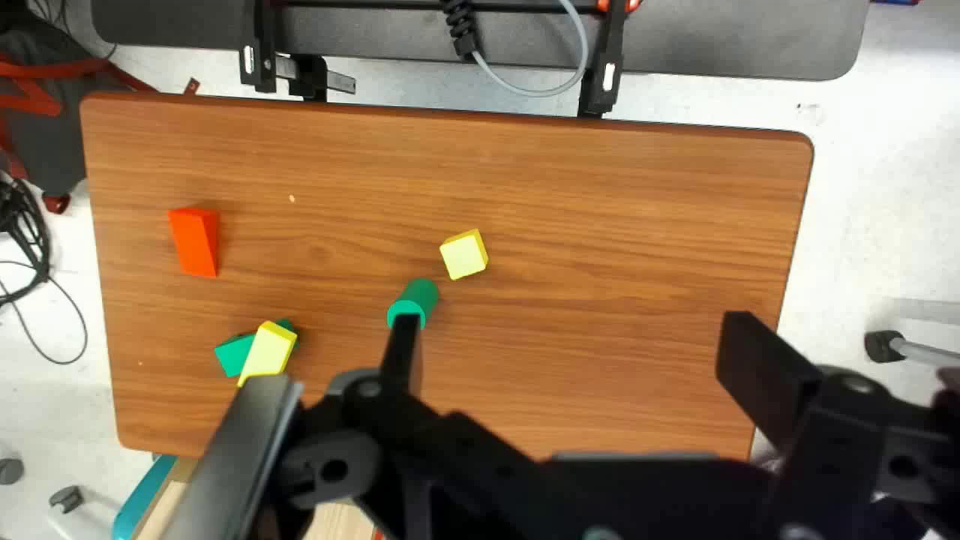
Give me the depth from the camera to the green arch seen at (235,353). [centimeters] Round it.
approx. 48 cm
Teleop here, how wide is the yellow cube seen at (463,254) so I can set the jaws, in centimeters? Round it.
approx. 3 cm
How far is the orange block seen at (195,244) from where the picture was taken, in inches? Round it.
approx. 18 in
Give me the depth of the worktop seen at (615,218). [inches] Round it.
approx. 17 in
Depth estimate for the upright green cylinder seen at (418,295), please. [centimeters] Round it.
approx. 43 cm
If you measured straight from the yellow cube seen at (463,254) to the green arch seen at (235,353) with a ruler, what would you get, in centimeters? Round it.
approx. 22 cm
